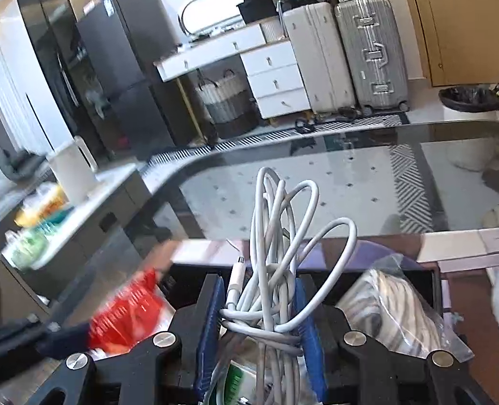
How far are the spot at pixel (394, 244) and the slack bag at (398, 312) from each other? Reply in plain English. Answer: The slack bag at (398, 312) lies at a distance from the spot at pixel (394, 244) of about 158 mm.
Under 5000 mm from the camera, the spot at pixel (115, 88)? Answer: Yes.
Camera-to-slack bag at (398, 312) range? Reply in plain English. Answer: In this image, the depth of the slack bag at (398, 312) is roughly 105 mm.
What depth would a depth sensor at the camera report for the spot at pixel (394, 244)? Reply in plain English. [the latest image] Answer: The distance between the lens and the spot at pixel (394, 244) is 246 mm.
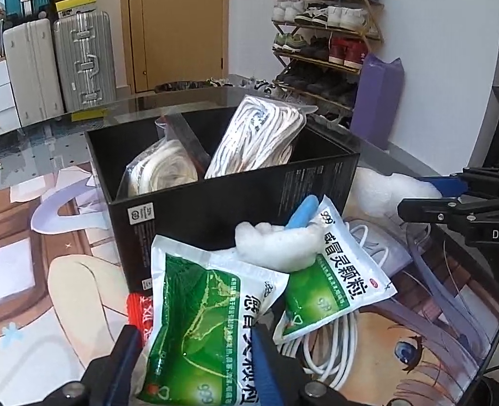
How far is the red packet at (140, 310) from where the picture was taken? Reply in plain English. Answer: From the viewpoint of this photo, the red packet at (140, 310) is 144 mm away.
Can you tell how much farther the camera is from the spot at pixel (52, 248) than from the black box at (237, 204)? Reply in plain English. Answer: The depth of the spot at pixel (52, 248) minus the depth of the black box at (237, 204) comes out to 26 mm.
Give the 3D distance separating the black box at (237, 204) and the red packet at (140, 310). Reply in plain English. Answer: Taking depth into account, the black box at (237, 204) and the red packet at (140, 310) are 81 mm apart.
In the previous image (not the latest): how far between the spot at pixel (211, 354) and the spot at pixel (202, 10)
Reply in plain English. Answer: The vector from the spot at pixel (211, 354) to the spot at pixel (202, 10) has a length of 2449 mm.
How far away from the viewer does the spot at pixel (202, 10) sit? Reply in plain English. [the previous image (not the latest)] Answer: Measured from the camera, the spot at pixel (202, 10) is 1940 mm away.
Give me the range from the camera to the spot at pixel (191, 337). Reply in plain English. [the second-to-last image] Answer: The photo places the spot at pixel (191, 337) at a depth of 82 mm.
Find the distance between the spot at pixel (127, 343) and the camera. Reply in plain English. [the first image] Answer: The depth at the spot at pixel (127, 343) is 126 mm.
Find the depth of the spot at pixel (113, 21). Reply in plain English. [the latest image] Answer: The spot at pixel (113, 21) sits 1831 mm from the camera.
